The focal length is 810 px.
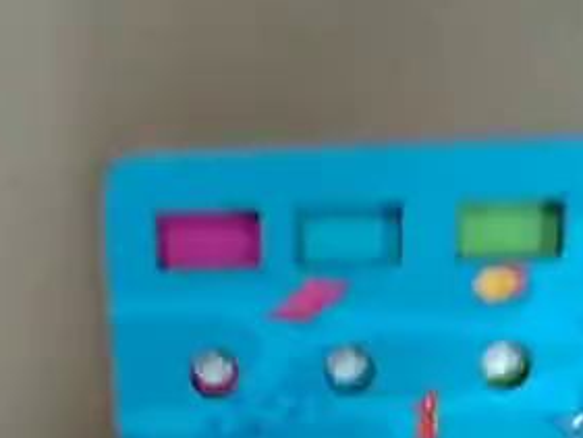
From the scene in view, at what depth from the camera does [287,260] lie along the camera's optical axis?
0.589 ft

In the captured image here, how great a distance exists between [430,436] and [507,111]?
8.1 cm

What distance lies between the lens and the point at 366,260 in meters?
0.181

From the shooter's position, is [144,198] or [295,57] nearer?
[144,198]

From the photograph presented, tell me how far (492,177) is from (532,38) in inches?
1.71

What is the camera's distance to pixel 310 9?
0.200m

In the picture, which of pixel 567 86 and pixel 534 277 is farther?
pixel 567 86

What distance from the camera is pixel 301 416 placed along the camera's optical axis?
0.182 m

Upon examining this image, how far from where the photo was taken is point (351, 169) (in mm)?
180

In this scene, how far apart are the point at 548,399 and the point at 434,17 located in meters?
0.094

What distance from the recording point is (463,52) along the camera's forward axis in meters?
0.203

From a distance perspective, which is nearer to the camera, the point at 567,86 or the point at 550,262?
the point at 550,262

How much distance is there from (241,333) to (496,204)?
0.063 metres

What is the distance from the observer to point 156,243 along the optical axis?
0.592 feet

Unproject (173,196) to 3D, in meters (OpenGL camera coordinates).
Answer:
(-0.026, 0.005, -0.179)

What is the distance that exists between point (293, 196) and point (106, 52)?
6.0 centimetres

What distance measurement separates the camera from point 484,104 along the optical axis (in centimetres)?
20.4

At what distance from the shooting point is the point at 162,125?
200mm

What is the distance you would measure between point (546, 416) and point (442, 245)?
4.6 centimetres

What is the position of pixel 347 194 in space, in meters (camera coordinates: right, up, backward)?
(0.012, 0.005, -0.180)

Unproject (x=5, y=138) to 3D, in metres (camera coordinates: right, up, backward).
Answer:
(-0.071, 0.020, -0.198)
